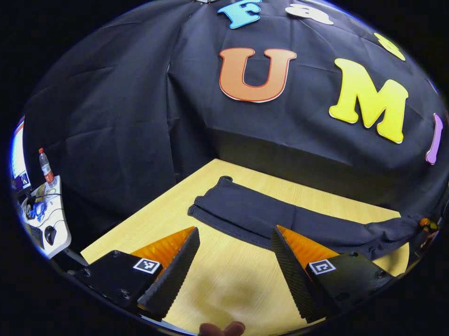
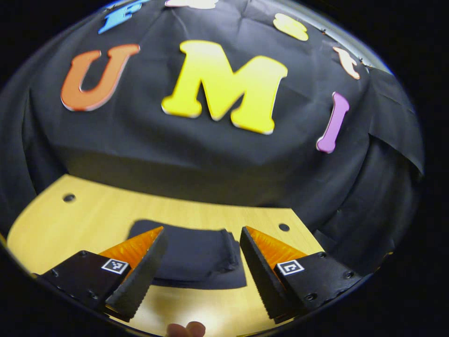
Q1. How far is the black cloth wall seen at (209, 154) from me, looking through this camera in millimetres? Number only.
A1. 417

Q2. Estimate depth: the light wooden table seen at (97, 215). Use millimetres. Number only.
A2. 292

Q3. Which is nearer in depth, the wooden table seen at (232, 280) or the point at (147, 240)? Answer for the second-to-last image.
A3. wooden table seen at (232, 280)

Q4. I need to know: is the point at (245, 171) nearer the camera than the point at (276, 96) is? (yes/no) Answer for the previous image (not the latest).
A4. No.

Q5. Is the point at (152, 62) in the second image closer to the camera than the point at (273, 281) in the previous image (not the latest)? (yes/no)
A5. No.

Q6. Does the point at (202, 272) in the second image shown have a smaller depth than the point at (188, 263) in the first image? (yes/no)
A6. No.

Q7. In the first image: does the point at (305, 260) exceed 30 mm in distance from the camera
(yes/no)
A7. Yes.

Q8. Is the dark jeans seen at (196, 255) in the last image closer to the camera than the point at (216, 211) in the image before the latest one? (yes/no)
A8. Yes.

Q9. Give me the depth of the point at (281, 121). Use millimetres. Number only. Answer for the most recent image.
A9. 420

